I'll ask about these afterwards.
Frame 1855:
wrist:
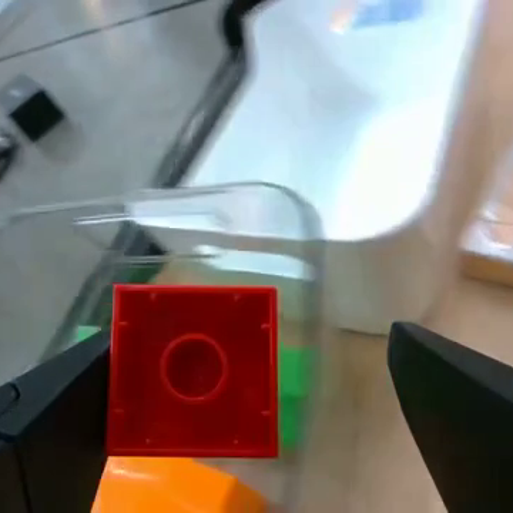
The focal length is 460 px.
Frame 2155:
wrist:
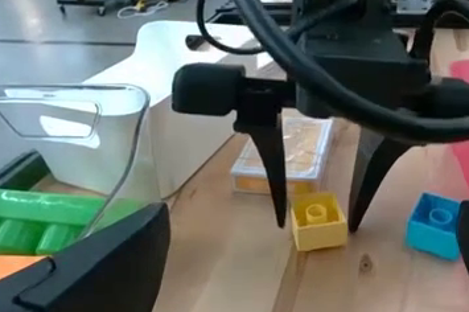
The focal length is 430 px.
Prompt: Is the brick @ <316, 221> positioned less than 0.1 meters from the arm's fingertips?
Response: No.

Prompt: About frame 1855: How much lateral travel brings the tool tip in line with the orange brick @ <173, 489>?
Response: 0.028 meters left.

